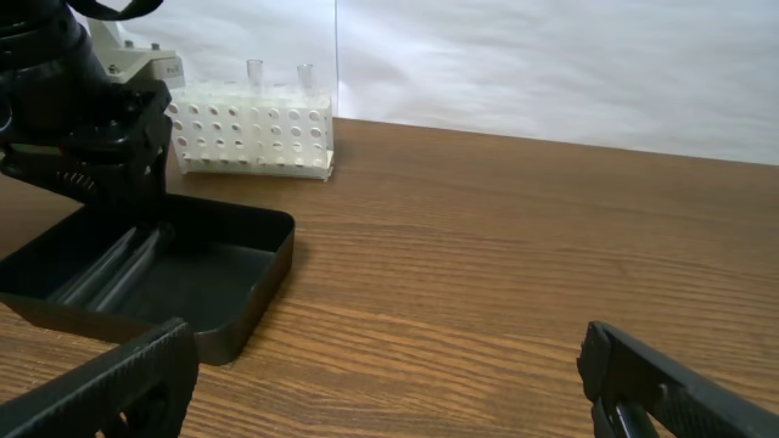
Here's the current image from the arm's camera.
Compute the distance from the fingertips to the white perforated rack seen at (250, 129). A rough figure will do. Answer in a sentence.
Answer:
The gap between the jaw tips and the white perforated rack is about 401 millimeters.
How much more must the gripper move forward for its fingers to be level with the test tube seen at (309, 89)? A rough figure will do. Answer in a sentence.
Answer:
The approach depth from the fingertips to the test tube seen at (309, 89) is about 389 millimeters.
Say whether the test tube seen at (309, 89) is left of the gripper. Answer yes or no.
Answer:
Yes
